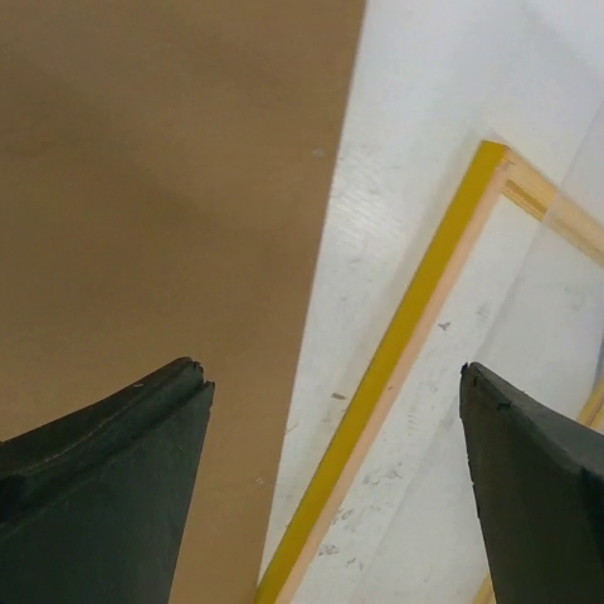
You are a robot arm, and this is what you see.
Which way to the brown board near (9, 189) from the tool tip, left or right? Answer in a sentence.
It's left for the brown board near (9, 189).

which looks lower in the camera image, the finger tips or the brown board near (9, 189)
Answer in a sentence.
The finger tips are lower in the camera image.

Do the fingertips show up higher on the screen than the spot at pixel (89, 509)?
Yes.

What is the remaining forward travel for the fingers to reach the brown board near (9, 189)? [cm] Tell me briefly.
Around 8.3 centimeters forward.

